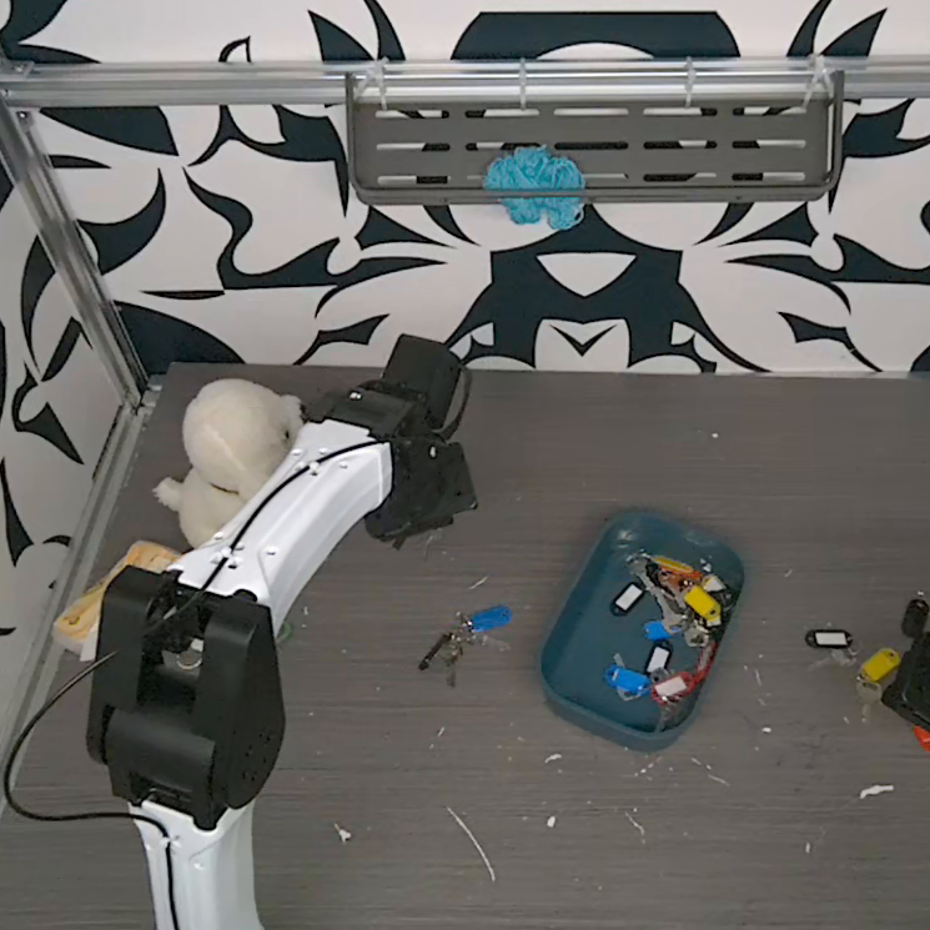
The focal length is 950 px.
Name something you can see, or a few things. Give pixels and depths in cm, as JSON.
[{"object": "teal scrunchie", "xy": [541, 186], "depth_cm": 92.4}]
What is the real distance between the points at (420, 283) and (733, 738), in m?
0.636
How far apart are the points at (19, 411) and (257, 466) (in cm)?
31.2
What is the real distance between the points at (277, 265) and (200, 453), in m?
0.316
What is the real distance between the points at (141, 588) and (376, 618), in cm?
49.7
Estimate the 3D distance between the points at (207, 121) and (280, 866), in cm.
74.2
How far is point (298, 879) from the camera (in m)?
0.849
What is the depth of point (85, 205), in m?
1.053
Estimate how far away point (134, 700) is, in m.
0.516
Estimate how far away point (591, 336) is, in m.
1.221
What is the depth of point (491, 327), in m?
1.209
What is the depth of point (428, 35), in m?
0.924
